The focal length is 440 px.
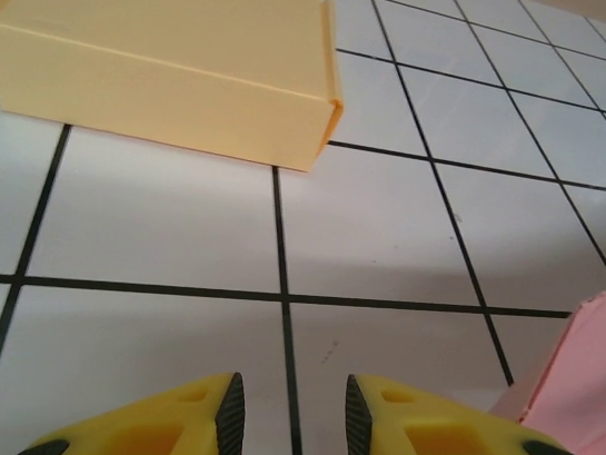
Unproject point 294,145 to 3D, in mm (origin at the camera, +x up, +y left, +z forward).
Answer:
(40, 4, 215)

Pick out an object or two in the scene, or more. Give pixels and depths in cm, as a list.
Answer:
- folded yellow box (158, 65): 18.2 cm

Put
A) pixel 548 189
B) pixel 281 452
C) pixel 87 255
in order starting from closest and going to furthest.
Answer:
pixel 281 452 < pixel 87 255 < pixel 548 189

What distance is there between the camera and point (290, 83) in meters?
0.199

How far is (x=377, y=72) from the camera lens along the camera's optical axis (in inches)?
12.31

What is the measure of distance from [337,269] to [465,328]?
65mm

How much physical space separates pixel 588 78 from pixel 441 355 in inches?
14.56

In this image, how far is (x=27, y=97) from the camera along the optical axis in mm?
189

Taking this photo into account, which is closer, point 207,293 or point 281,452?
point 281,452

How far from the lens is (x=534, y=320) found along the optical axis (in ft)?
0.714

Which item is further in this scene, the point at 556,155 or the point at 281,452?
the point at 556,155

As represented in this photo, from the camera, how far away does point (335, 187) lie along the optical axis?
23.0 centimetres

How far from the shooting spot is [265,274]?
0.186 metres

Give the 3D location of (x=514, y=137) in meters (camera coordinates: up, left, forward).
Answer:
(0.064, -0.150, 0.317)

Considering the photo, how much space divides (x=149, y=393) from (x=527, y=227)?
22.3cm

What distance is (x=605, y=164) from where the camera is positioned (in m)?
0.333

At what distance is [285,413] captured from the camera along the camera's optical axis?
154 mm

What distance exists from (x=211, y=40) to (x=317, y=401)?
0.532 ft
